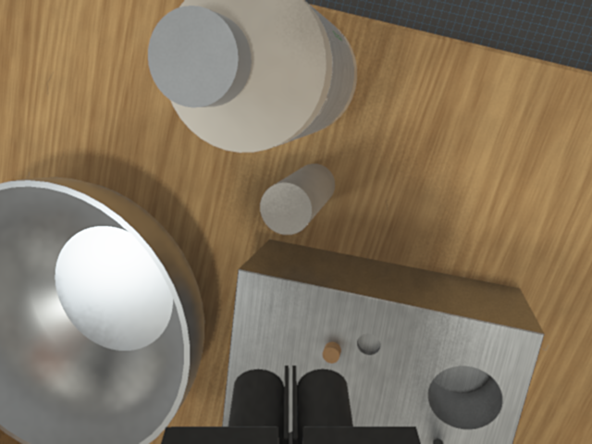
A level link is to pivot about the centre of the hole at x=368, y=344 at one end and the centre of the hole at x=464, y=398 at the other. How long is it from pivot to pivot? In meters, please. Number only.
0.055
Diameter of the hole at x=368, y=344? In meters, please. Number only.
0.012
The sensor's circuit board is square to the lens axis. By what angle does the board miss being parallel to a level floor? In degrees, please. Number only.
19
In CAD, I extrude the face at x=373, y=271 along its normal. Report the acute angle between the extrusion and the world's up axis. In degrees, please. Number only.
90
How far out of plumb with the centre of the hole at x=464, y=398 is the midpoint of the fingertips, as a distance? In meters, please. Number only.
0.096
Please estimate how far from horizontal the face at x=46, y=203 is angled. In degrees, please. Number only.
49
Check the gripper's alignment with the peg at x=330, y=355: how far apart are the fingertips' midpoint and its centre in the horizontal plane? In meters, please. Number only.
0.057
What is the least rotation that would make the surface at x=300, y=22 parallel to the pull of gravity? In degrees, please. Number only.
35
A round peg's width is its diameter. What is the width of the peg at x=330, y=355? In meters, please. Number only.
0.009
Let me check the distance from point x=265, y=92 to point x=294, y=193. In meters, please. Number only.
0.071
